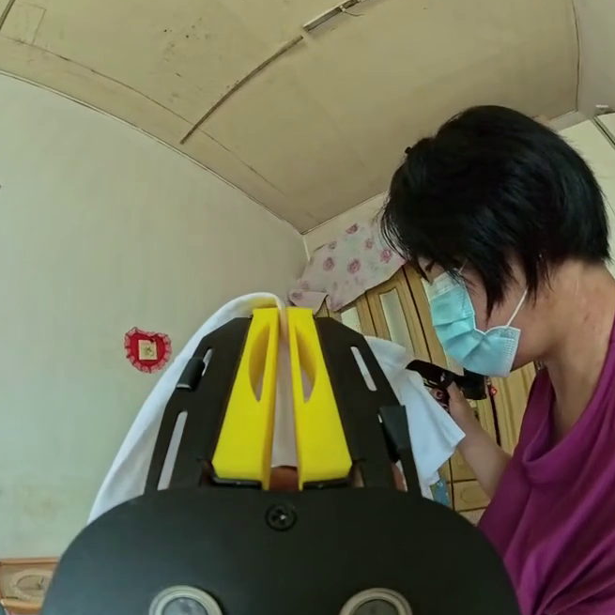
The point at (223, 287) and the point at (360, 243): which of them is farther from the lens?
1) the point at (223, 287)
2) the point at (360, 243)
Answer:
2)
In this picture, how far from the camera is the point at (320, 115)?
1) 182 cm
2) 366 cm
Answer:
1)
Find the difference in distance from the camera, the point at (329, 187) versus the point at (99, 150).
1) 223 cm
2) 138 cm
Answer:
2)
